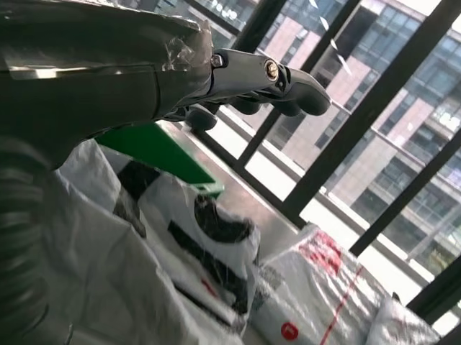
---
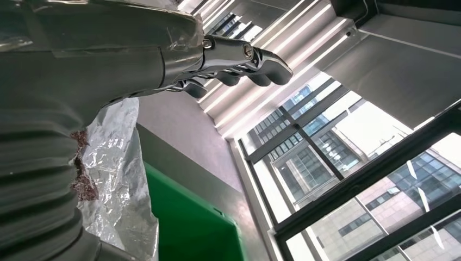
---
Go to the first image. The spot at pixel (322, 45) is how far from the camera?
259 cm
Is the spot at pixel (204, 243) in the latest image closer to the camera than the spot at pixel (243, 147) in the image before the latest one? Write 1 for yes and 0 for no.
1
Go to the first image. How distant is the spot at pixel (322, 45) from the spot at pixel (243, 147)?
114 cm
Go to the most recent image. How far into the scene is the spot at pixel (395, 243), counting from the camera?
212 cm
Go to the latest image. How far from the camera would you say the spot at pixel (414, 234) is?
207 cm
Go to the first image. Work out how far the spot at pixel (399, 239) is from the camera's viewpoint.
240 cm
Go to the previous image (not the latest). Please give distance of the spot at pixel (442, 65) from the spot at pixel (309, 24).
112 cm
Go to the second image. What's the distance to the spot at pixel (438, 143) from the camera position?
234 cm
